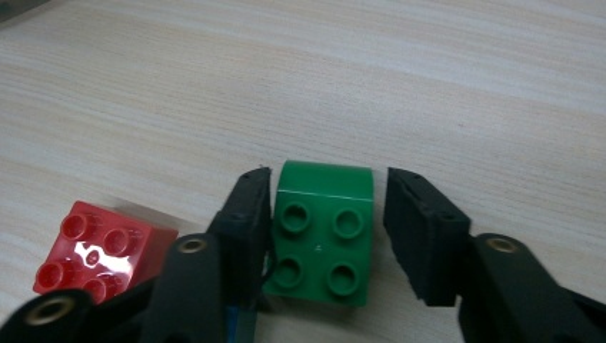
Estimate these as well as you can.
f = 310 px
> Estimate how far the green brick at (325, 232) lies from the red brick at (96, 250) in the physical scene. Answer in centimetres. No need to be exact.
About 8 centimetres
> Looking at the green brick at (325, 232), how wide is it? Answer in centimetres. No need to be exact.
About 3 centimetres
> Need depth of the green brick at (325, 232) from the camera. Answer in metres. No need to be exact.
About 0.09 metres
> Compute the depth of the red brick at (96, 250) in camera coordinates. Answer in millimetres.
About 103 millimetres
